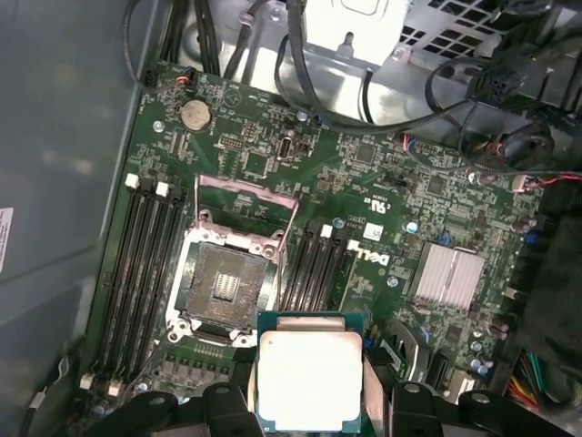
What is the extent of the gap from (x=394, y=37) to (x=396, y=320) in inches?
6.90

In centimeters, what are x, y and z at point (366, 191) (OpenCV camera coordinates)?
(5.6, -2.3, 26.7)

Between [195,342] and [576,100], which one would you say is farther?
[195,342]

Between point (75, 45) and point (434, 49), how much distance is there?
0.23 metres

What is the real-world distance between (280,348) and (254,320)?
5.16 inches

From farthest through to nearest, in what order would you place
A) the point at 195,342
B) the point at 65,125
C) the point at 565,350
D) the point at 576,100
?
the point at 195,342 → the point at 565,350 → the point at 576,100 → the point at 65,125

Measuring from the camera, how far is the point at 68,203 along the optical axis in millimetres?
199

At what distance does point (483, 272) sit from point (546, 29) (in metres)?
0.17

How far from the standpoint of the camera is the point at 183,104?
246 mm

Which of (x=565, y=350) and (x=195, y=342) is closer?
(x=565, y=350)

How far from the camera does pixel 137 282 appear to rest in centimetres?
26.4

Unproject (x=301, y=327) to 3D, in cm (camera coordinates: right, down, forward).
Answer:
(0.4, 4.3, 14.8)

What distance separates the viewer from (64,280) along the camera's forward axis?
21.9 cm

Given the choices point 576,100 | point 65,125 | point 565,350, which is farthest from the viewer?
point 565,350

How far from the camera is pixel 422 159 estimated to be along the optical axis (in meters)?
0.27

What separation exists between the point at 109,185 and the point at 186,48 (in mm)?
115

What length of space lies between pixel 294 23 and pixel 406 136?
111mm

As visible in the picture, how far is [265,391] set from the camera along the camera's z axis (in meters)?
0.15

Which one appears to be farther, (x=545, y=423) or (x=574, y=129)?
(x=574, y=129)

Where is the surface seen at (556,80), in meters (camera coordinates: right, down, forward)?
(0.144, -0.077, 0.192)

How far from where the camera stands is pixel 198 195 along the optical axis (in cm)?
25.9

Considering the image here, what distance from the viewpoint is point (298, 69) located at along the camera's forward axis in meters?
0.19

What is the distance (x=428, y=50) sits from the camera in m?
0.26
